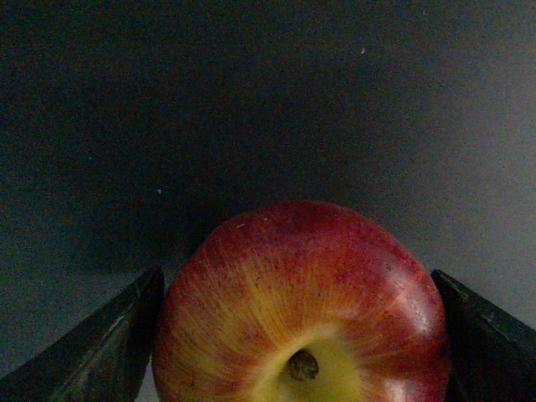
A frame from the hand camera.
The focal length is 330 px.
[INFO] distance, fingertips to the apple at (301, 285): 2.9 cm
